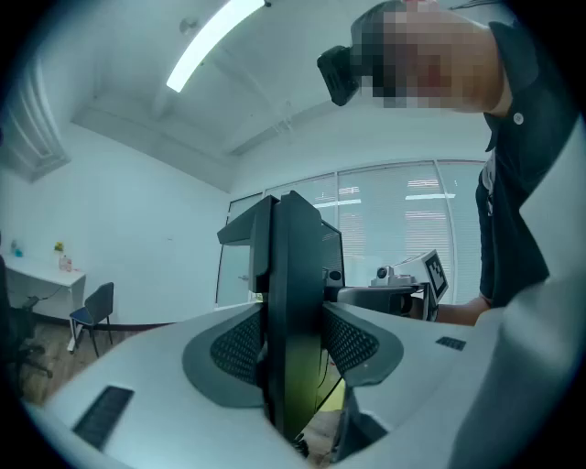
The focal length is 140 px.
Query: How far is the spot at (249, 114) from where the picture was taken? Tell me briefly.
Result: The camera is 1.77 m from the spot at (249, 114).
Query: From the viewpoint of this shot, is the spot at (227, 184) under 2 m away? Write 1 for yes and 0 for no.
Result: 0
Query: What's the as-the-crow-flies distance from the spot at (324, 179) to the spot at (227, 184)? Tell me briefly.
Result: Straight line: 2.11 m.
Query: I need to know which is nearer the camera, the spot at (247, 284) or the spot at (394, 214). Tell me briefly.
Result: The spot at (394, 214).
